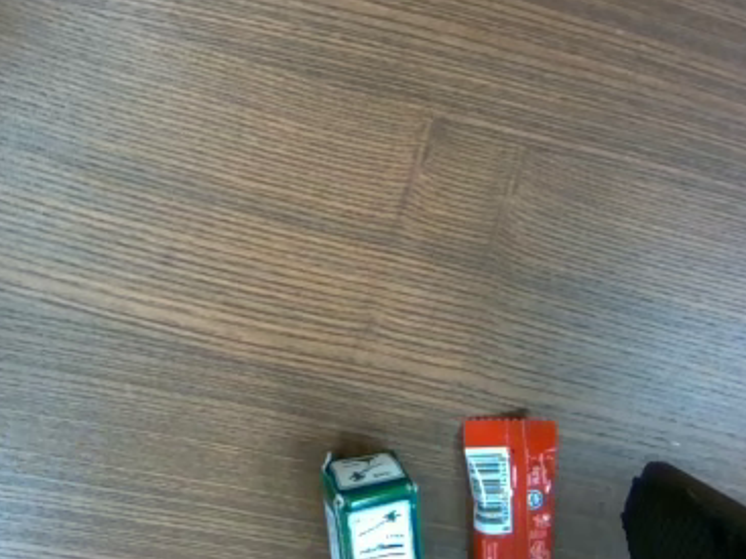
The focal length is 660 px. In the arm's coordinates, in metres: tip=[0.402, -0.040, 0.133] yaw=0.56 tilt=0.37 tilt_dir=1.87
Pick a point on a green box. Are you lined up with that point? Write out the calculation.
Green box: at (373, 497)
Spot straight below the gripper: (262, 322)
Offset right in the picture: about 0.037 m
Offset up in the picture: about -0.056 m
Picture right, in the arm's axes = (cos(yaw), sin(yaw)) = (cos(0.56), sin(0.56)) = (0.847, 0.531)
Picture up, in the arm's axes = (-sin(yaw), cos(yaw)) = (-0.531, 0.847)
Move = offset right * picture right + offset up * picture up = 0.037 * (0.847, 0.531) + (-0.056) * (-0.531, 0.847) = (0.061, -0.028) m
Goal = tip + move = (0.402, -0.040) + (0.061, -0.028) = (0.463, -0.068) m
Distance to move = sqrt(0.061^2 + (-0.028)^2) = 0.067 m
Lined up (within 0.02 m)? 0.067 >= 0.02, so no
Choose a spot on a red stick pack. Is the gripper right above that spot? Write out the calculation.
Red stick pack: at (509, 442)
Spot straight below the gripper: (262, 322)
Offset right in the picture: about 0.093 m
Offset up in the picture: about -0.046 m
Picture right, in the arm's axes = (cos(yaw), sin(yaw)) = (cos(0.56), sin(0.56)) = (0.847, 0.531)
Picture up, in the arm's axes = (-sin(yaw), cos(yaw)) = (-0.531, 0.847)
Move = offset right * picture right + offset up * picture up = 0.093 * (0.847, 0.531) + (-0.046) * (-0.531, 0.847) = (0.103, 0.010) m
Goal = tip + move = (0.402, -0.040) + (0.103, 0.010) = (0.505, -0.030) m
Distance to move = sqrt(0.103^2 + 0.010^2) = 0.103 m
Lined up (within 0.02 m)? 0.103 >= 0.02, so no
